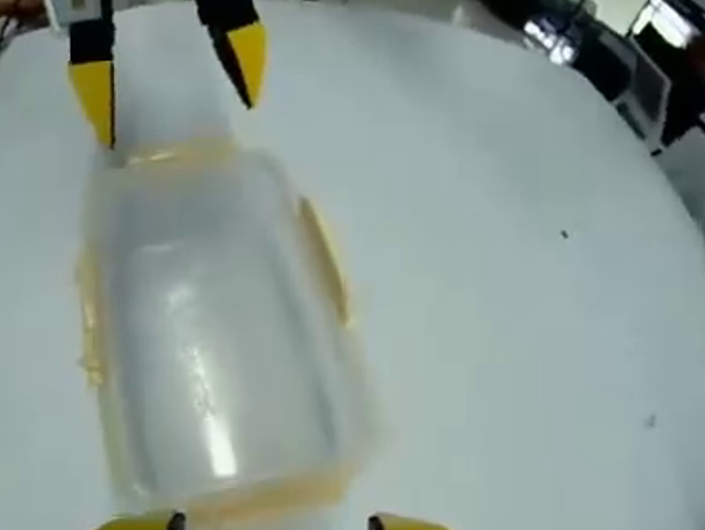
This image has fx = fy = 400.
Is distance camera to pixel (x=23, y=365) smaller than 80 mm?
no

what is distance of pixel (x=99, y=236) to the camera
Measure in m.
0.232 m

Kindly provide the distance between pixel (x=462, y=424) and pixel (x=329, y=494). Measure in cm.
9.6 cm

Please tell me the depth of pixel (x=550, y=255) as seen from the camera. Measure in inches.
13.8 in

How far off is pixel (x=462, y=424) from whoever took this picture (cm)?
23.3 cm

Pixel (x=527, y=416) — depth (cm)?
25.1 cm

